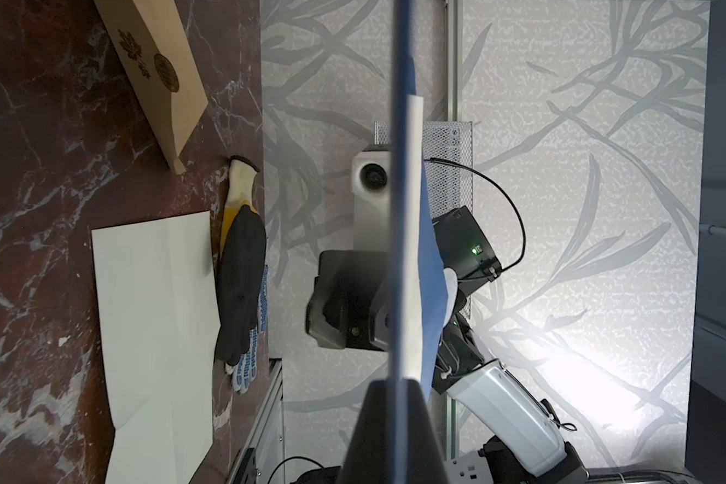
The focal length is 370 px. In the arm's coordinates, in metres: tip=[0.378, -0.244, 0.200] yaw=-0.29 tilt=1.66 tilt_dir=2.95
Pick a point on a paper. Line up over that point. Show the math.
Paper: at (154, 276)
Spot straight below the gripper: left of the image
Gap right in the image ≈ -0.214 m (measured in the arm's xy plane; from this camera angle, the point appears right of the landing spot)
Gap up in the image ≈ 0.096 m
Image right, in the arm's axes = (cos(yaw), sin(yaw)) = (cos(-0.29), sin(-0.29)) = (0.958, -0.286)
Image up, in the arm's axes = (-sin(yaw), cos(yaw)) = (0.286, 0.958)
Move = gap right · image right + gap up · image up = -0.214 · (0.958, -0.286) + 0.096 · (0.286, 0.958) = (-0.178, 0.153) m
Target = tip + move = (0.378, -0.244) + (-0.178, 0.153) = (0.200, -0.091) m
Distance to move = √((-0.178)² + 0.153²) = 0.235 m
Already lined up (within 0.02 m)? 0.235 ≥ 0.02, so no
